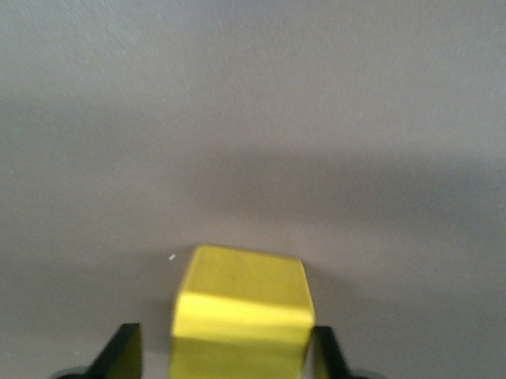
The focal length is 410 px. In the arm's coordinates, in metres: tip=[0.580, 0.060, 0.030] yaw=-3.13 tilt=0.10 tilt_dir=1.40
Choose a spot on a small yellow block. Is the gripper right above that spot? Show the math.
Small yellow block: pixel (243, 313)
Where the gripper would land: (229, 345)
Gap right in the picture ~ 0.006 m
Gap up in the picture ~ 0.020 m
Picture right, in the arm's axes = (cos(yaw), sin(yaw)) = (cos(-3.13), sin(-3.13)) = (-1.000, -0.012)
Picture up, in the arm's axes = (-sin(yaw), cos(yaw)) = (0.012, -1.000)
Move = gap right * picture right + gap up * picture up = 0.006 * (-1.000, -0.012) + 0.020 * (0.012, -1.000) = (-0.006, -0.020) m
Goal = tip + move = (0.580, 0.060) + (-0.006, -0.020) = (0.574, 0.040) m
Distance to move = sqrt((-0.006)**2 + (-0.020)**2) = 0.021 m
Lined up (within 0.02 m)? 0.021 >= 0.02, so no
